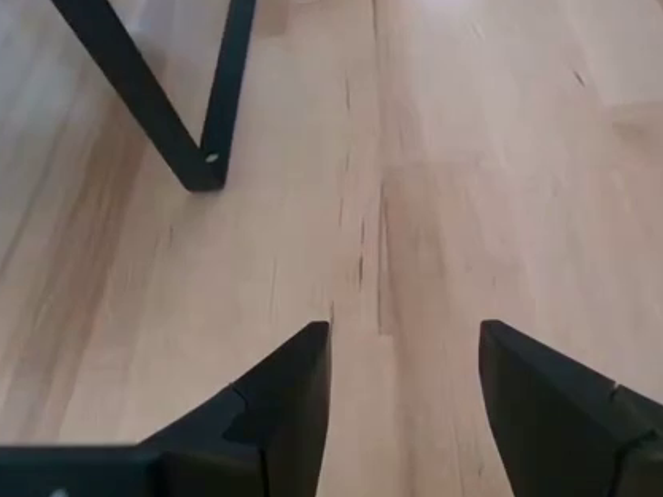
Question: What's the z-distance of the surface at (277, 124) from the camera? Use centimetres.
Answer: 24 centimetres.

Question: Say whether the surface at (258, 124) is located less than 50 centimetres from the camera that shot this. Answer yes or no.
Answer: Yes

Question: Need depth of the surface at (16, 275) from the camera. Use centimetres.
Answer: Maybe 22 centimetres.

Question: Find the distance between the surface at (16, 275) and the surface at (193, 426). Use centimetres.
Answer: 19 centimetres or so.

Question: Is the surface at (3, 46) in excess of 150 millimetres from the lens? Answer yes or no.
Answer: Yes

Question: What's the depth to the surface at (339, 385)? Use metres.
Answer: It's about 0.16 metres away.

